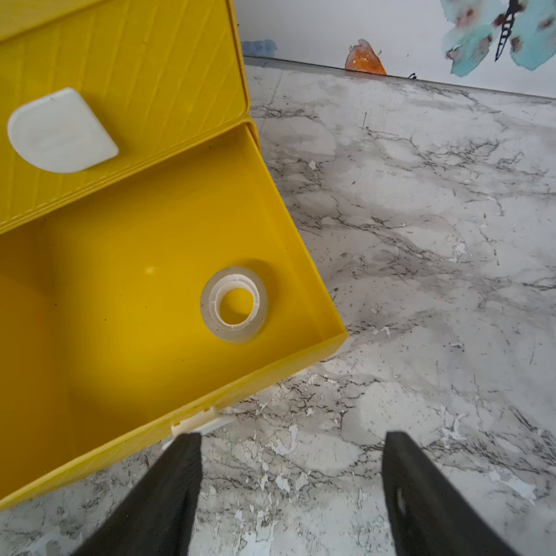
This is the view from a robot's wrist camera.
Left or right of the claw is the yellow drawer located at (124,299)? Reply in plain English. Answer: I'd say left.
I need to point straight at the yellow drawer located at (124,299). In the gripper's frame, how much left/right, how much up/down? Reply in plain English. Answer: Shift 11.8 cm left and 2.9 cm down.
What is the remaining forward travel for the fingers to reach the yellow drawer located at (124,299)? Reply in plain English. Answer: I'd say 13.4 cm.
